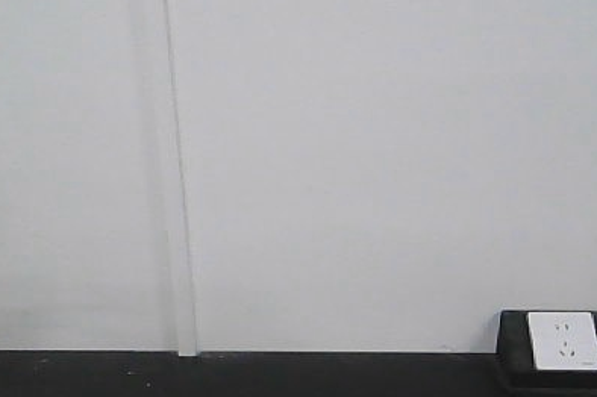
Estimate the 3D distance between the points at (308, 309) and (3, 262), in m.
0.420
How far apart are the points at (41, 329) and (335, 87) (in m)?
0.533
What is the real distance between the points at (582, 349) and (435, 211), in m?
0.263
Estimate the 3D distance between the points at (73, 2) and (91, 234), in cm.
28.6
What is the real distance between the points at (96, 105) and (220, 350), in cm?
36.3
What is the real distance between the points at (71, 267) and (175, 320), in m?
0.155
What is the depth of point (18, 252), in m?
1.009
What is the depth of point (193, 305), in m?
1.019
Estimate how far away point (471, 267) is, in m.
0.991
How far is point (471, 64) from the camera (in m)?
0.883
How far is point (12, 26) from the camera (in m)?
0.882
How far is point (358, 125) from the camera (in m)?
0.917
